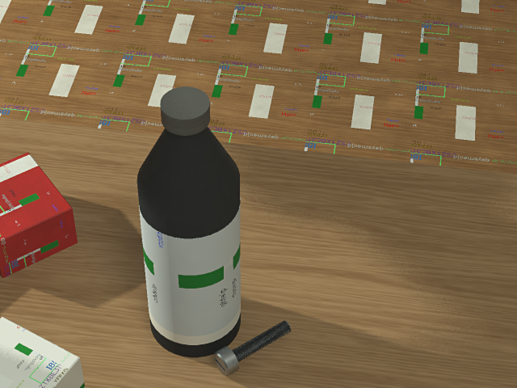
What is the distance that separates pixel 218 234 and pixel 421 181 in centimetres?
26.6

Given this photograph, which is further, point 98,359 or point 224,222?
point 98,359

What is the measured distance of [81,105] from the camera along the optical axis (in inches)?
78.35

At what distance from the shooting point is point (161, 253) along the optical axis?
769mm

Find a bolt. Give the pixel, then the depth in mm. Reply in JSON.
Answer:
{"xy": [260, 341], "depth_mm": 837}

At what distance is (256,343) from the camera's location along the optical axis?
0.83 m

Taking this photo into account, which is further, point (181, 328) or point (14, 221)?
point (14, 221)

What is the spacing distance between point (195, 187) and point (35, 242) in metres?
0.21

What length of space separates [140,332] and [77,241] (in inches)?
4.01

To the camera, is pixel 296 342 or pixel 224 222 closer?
pixel 224 222

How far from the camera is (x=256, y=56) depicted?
208.3 cm

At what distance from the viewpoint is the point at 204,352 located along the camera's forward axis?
83.9 centimetres

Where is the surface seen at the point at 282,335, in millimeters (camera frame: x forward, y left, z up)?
(844, -17, -101)

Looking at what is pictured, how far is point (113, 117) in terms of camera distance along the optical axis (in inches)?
77.55

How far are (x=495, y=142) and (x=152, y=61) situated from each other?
61.1cm

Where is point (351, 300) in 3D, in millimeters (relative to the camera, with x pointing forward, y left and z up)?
(880, -70, -79)

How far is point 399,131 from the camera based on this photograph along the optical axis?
6.406 feet

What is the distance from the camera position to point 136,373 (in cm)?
83.2
